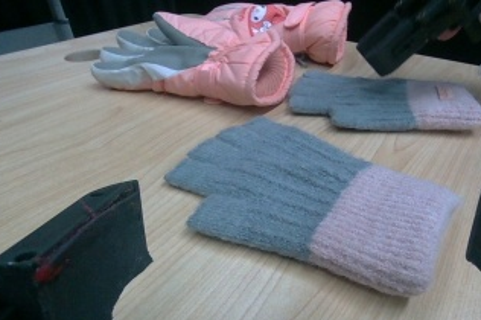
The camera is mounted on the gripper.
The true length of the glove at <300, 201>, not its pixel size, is 15.2 cm.
